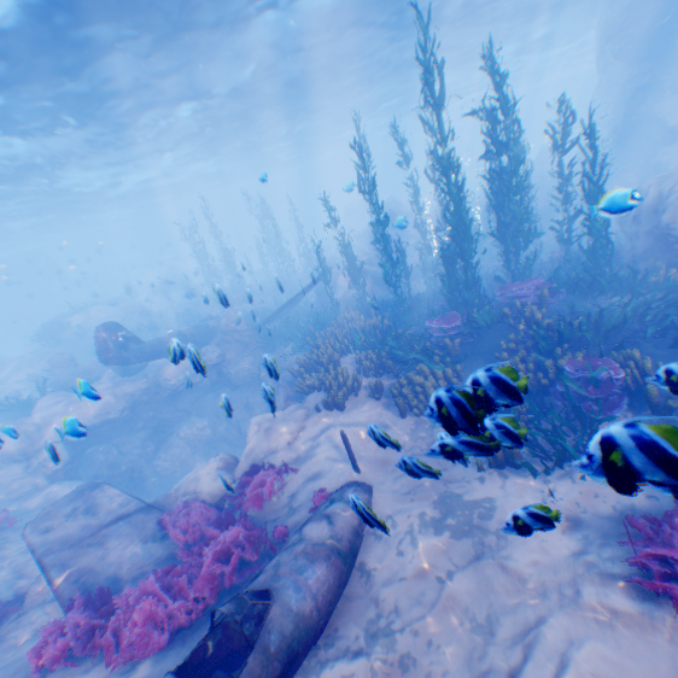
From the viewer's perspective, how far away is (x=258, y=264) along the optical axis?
57.1 m

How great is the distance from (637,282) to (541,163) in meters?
27.8

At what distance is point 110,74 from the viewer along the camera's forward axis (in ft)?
54.8

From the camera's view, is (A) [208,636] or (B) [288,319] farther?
(B) [288,319]

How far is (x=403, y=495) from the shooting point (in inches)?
281

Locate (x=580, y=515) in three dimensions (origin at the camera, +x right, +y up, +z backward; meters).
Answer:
(3.69, -2.70, -5.67)

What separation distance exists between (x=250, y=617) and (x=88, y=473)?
15.8m

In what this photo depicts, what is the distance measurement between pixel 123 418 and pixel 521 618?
16890 millimetres

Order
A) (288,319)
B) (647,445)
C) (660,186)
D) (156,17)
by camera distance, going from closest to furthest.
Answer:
1. (647,445)
2. (660,186)
3. (156,17)
4. (288,319)

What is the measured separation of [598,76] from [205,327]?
31918 millimetres

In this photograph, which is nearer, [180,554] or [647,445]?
[647,445]

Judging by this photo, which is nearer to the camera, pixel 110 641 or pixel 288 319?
pixel 110 641

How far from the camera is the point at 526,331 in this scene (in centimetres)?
974

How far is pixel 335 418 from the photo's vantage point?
32.5ft

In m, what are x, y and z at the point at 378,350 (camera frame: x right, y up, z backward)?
(1.16, -0.37, -11.30)

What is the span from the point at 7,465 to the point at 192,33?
59.0 ft

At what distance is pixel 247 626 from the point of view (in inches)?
177

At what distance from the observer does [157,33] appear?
14.8m

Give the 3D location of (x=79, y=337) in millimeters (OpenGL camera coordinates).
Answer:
(-19519, 50, -29598)

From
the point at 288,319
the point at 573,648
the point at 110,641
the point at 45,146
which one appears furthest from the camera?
the point at 45,146

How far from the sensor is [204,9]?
14.2m

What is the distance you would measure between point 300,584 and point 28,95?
21113 mm

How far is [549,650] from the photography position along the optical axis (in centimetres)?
423
